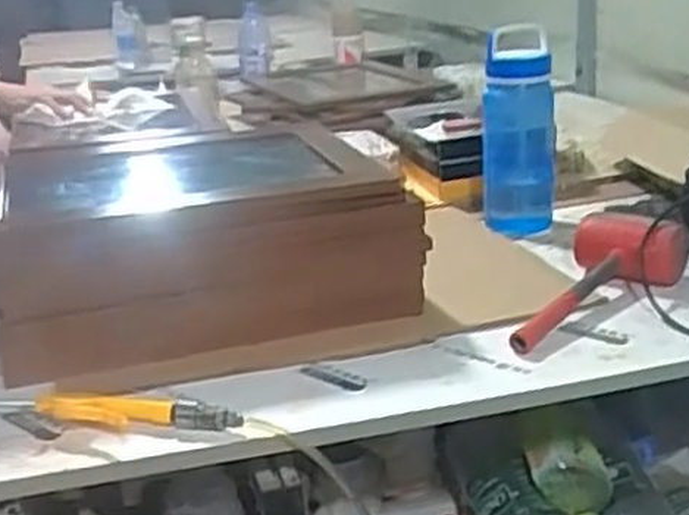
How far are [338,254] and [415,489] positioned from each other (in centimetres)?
43.1

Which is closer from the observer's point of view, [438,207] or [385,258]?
[385,258]

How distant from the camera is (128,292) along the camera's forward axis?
40.10 inches

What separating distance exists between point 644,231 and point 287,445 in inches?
20.07

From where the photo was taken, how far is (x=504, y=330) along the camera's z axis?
1.039 metres

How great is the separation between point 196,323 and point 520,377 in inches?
14.22

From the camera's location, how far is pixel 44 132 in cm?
170.3

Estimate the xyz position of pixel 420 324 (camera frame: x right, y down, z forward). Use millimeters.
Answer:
(89, 79, 1093)

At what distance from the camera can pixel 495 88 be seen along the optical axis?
1282 mm

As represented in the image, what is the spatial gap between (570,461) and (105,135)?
3.215 feet

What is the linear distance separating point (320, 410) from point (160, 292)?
238 millimetres

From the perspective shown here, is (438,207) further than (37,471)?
Yes

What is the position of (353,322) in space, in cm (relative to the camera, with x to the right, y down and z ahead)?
(1.0, 7.5, 108.9)

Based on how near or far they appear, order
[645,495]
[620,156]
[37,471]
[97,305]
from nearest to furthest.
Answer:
[37,471] → [97,305] → [645,495] → [620,156]

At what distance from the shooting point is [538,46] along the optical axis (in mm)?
1217

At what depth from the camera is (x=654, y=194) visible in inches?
57.63

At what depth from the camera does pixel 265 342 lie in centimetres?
104.0

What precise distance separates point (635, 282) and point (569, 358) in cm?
18.8

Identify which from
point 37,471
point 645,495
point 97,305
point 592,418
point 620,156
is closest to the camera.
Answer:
point 37,471

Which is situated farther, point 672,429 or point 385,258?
point 672,429

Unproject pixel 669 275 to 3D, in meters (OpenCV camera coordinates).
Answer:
(0.388, 0.021, 1.121)

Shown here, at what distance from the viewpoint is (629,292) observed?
1.109 metres

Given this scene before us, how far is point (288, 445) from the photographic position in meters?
0.877
